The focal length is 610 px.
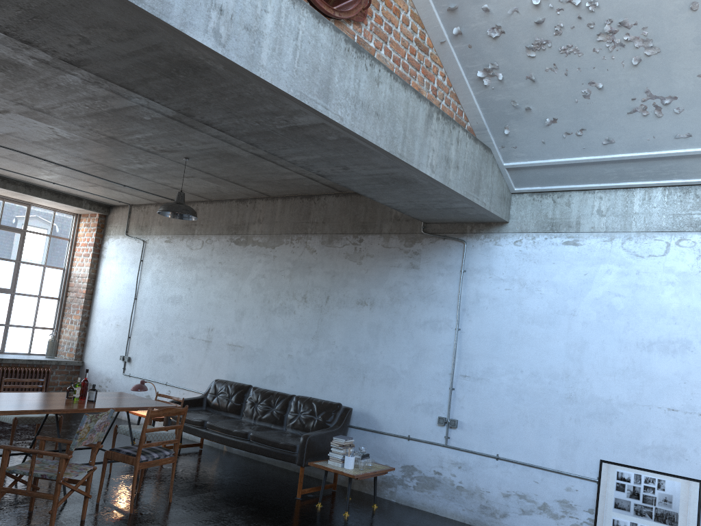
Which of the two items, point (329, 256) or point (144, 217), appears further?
point (144, 217)

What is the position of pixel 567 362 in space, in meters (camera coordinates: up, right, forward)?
(-1.05, 2.29, 6.41)

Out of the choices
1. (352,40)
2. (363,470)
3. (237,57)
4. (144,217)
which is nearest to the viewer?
(237,57)

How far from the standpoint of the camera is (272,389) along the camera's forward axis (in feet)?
28.7

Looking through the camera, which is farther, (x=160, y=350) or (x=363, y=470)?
(x=160, y=350)

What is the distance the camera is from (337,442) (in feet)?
22.6

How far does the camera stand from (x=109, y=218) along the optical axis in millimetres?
11948

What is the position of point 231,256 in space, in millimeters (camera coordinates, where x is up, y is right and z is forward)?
(104, -1900, 9713)

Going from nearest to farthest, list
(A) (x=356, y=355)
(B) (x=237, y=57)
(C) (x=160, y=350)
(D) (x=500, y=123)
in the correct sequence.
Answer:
(B) (x=237, y=57) < (D) (x=500, y=123) < (A) (x=356, y=355) < (C) (x=160, y=350)

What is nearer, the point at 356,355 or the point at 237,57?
the point at 237,57

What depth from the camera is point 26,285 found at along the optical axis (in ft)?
38.0

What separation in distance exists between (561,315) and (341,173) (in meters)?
2.85

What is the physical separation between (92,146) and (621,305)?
21.3 ft

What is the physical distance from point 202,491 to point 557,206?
507cm

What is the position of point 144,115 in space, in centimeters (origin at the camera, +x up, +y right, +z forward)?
(152, -212, 624)

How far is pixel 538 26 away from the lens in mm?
5176

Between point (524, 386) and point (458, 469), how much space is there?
1.24 m

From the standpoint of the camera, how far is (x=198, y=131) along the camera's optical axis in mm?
6579

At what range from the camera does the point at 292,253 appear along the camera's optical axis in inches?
353

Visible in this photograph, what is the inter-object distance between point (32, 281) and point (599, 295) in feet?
33.5

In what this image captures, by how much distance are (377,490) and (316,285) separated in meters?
2.83

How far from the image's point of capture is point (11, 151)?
8493 mm

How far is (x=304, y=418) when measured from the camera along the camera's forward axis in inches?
306
